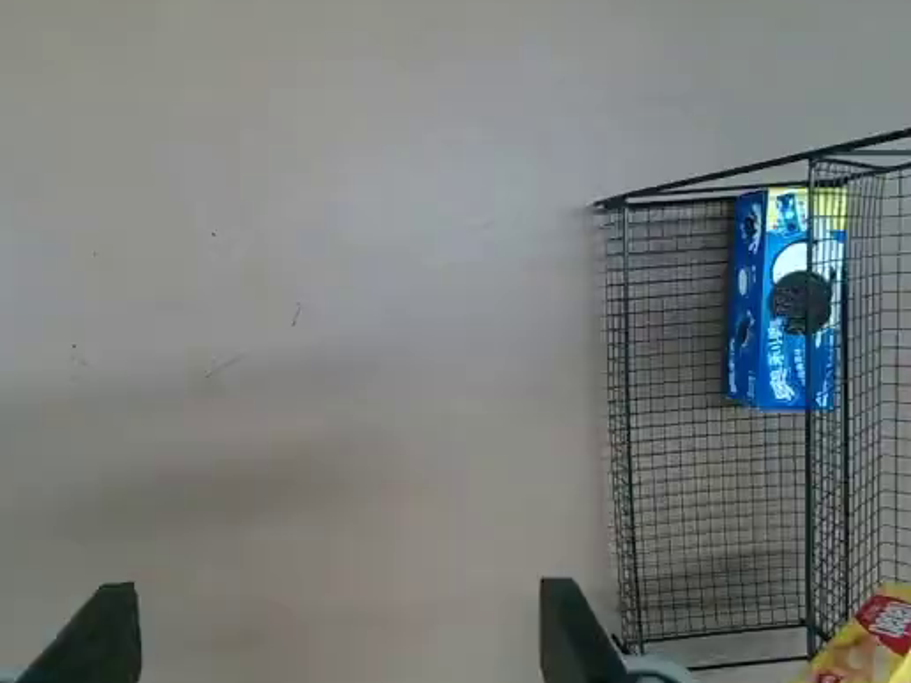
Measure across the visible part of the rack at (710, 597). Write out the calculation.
Physical span ≈ 41.8 cm
Edges: (770, 162), (792, 627)
Span in pixels = sqrt((792 - 770)^2 + (627 - 162)^2) = 466 px
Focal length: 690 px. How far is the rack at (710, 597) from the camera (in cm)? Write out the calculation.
Depth = focal length * physical span / span in pixels = 690 * 41.8 / 466 = 61.9 cm
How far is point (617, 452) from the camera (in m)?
0.60
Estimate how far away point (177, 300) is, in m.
0.58
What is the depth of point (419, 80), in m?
0.57
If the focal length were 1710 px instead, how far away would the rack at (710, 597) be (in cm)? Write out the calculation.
Depth = focal length * physical span / span in pixels = 1710 * 41.8 / 466 = 153.4 cm
